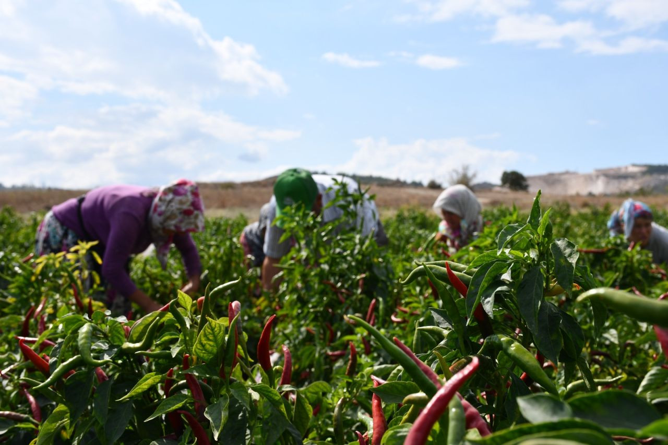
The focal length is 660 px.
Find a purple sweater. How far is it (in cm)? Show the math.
Pixel: (121, 229)
Opposite edges: (68, 200), (199, 273)
Span in the image = sqrt((199 - 68)^2 + (273 - 200)^2) = 150 px
True span: about 78.5 cm
Distance = focal length * true span / span in the image = 660 * 78.5 / 150 = 345.4 cm
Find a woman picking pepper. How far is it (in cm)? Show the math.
Pixel: (129, 232)
Opposite edges: (37, 235), (202, 228)
Span in the image = sqrt((202 - 37)^2 + (235 - 228)^2) = 165 px
True span: about 88.9 cm
Distance = focal length * true span / span in the image = 660 * 88.9 / 165 = 355.6 cm
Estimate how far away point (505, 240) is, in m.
1.216
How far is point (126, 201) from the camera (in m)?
3.385
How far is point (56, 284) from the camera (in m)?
2.263
